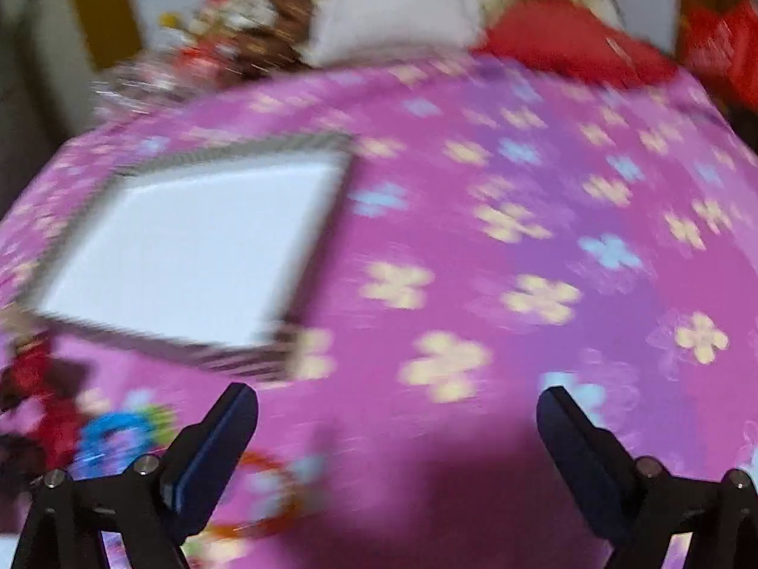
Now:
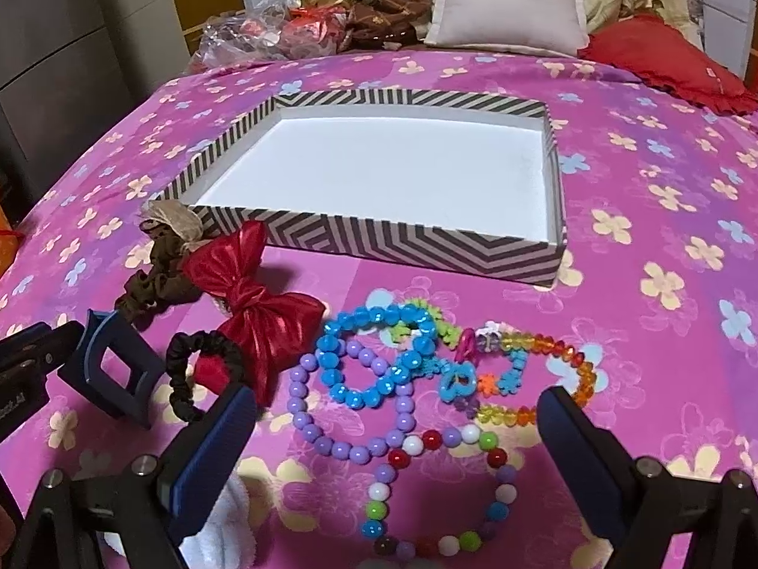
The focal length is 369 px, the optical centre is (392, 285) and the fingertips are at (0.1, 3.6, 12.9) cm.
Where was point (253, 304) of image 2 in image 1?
[50, 407]
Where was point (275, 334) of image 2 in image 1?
[58, 437]
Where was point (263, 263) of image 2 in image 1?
[75, 359]
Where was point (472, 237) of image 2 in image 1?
[172, 344]
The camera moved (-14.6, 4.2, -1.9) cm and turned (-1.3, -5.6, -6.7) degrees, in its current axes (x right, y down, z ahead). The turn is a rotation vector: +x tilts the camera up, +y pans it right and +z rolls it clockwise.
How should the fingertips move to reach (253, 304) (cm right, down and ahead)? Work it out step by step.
Match in image 1: (50, 407)
Lens distortion: too large to triangulate
Depth ~ 19.7 cm
Right of the camera ~ -7.8 cm
Down from the camera ~ 1.1 cm
Offset = (right, down, depth) - fingertips = (-7.8, 1.1, 19.7) - (0.1, 3.6, 12.9) = (-7.9, -2.5, 6.8) cm
Would the fingertips close on that exact spot? no
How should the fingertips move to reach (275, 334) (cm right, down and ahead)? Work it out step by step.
Match in image 1: (58, 437)
Lens distortion: too large to triangulate
Depth ~ 19.6 cm
Right of the camera ~ -6.5 cm
Down from the camera ~ 2.7 cm
Offset = (right, down, depth) - fingertips = (-6.5, 2.7, 19.6) - (0.1, 3.6, 12.9) = (-6.6, -0.9, 6.7) cm
Would the fingertips close on that exact spot? no
